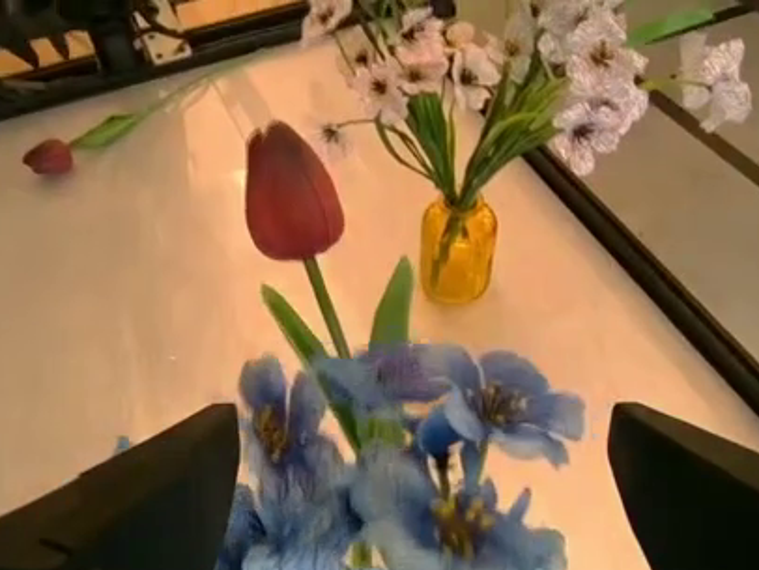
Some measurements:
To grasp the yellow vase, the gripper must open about 2.3 inches.
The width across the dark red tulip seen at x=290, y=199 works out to 1.2 inches.
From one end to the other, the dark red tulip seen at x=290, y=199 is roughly 1.7 inches.
